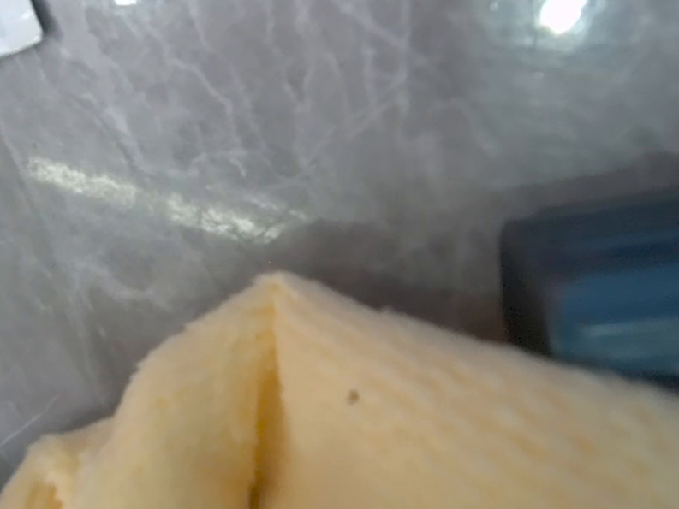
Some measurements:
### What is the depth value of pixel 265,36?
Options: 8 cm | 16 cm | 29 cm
8 cm

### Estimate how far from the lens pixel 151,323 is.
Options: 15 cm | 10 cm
10 cm

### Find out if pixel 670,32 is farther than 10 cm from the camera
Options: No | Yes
No

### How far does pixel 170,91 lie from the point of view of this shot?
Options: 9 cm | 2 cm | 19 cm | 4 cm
9 cm

